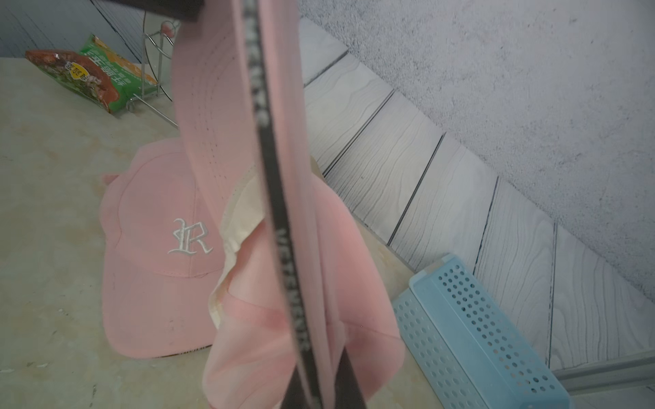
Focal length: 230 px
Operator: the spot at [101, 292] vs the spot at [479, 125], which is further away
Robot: the spot at [479, 125]
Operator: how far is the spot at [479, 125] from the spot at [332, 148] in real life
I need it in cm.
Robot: 28.7 centimeters
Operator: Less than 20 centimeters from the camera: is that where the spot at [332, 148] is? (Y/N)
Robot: N
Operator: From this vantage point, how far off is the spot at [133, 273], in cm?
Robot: 27.6 centimeters
